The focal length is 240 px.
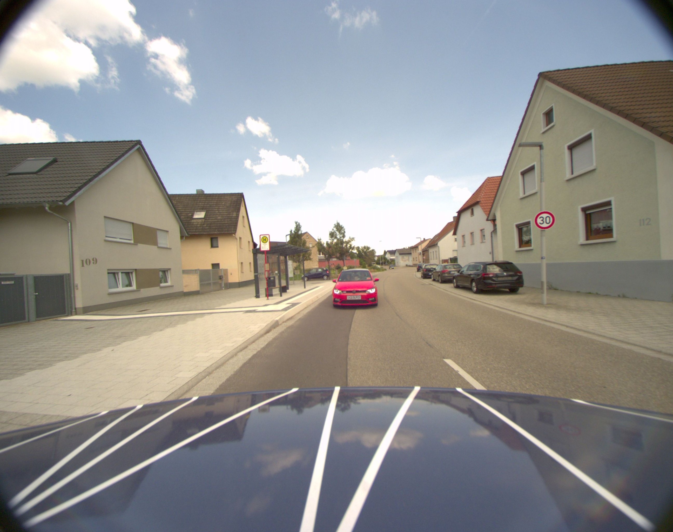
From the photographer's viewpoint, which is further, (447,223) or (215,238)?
(447,223)

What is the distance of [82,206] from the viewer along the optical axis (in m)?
10.3

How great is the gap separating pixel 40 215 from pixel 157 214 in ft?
17.4

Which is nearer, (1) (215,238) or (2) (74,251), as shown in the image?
(2) (74,251)

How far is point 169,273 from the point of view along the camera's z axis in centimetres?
1581

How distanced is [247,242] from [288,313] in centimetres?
2179

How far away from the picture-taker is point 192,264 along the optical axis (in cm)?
2298

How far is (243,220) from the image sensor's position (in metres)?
26.8

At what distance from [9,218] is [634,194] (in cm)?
2332

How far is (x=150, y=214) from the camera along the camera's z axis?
14.3 metres

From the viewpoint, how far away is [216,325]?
22.5ft

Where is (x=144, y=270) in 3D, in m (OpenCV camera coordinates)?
(-11.07, 0.13, 13.52)

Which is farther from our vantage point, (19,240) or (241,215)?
(241,215)

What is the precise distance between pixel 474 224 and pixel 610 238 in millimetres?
13306

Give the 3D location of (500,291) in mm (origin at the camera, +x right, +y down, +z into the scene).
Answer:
(8022, 1126, 11627)

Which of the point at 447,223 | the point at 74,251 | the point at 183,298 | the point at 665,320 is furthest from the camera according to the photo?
the point at 447,223

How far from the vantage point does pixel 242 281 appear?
24.3 m

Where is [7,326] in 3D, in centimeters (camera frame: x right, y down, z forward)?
(-1158, 204, 829)

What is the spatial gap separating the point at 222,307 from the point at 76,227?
22.8 feet

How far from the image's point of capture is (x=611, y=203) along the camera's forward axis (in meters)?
8.33

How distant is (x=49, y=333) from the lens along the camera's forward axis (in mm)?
7696

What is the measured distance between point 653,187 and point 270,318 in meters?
12.3

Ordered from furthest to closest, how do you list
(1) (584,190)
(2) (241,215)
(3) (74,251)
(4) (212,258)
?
(2) (241,215)
(4) (212,258)
(3) (74,251)
(1) (584,190)
